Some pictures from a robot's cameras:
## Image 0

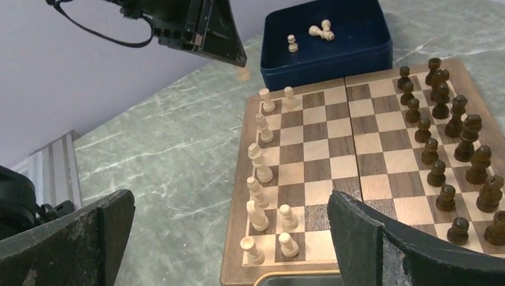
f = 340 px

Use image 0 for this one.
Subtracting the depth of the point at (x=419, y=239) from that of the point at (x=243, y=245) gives two hundred twenty-three millimetres.
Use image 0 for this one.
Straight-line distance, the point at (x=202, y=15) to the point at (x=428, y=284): two hundred ninety-nine millimetres.
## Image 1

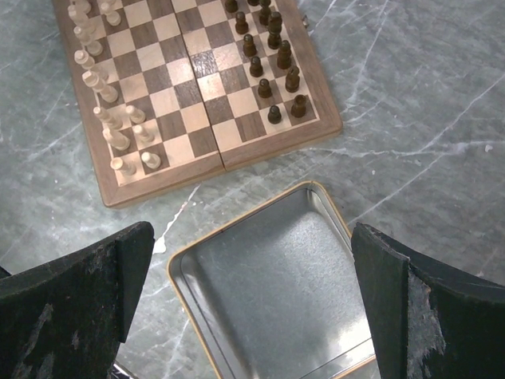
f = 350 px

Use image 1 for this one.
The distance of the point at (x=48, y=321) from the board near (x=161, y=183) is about three hundred twenty-three millimetres.
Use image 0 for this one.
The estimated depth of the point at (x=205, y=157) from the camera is four hundred eighty-nine millimetres.
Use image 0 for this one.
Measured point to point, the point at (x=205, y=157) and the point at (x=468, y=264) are four hundred thirty-eight millimetres apart.
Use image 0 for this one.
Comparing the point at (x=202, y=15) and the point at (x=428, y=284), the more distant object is the point at (x=202, y=15).
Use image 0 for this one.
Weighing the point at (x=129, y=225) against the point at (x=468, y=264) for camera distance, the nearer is the point at (x=468, y=264).
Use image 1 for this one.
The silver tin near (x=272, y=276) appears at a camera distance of three hundred ninety-one millimetres.
